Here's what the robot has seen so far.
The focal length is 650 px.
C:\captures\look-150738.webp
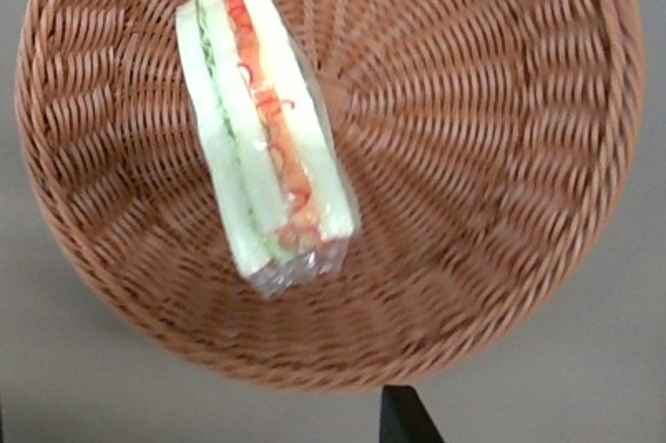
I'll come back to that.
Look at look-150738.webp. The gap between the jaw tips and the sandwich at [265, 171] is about 10.3 centimeters.
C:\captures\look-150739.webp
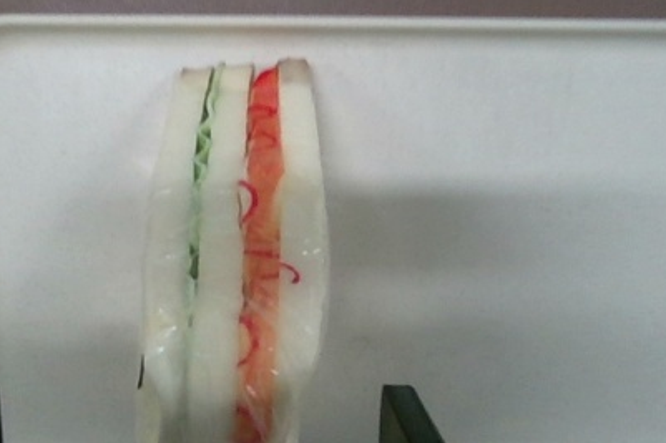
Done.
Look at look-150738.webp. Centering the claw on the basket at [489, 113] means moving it 14.2 centimeters right and 6.1 centimeters up.
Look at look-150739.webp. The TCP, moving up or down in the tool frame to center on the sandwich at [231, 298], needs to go 2.3 centimeters up.
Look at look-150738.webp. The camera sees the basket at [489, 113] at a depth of 33.8 centimeters.
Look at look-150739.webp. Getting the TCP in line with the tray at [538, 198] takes 12.3 centimeters right and 3.5 centimeters up.
